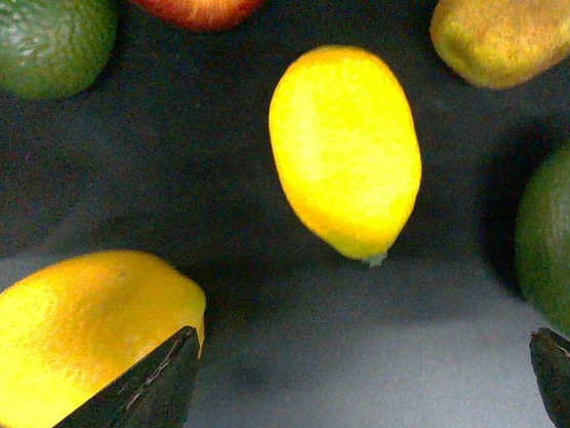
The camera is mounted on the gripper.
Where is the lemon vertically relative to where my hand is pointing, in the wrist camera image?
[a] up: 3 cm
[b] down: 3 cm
[a] up: 3 cm
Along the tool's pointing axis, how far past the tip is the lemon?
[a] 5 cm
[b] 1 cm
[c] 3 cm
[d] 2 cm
[a] 5 cm
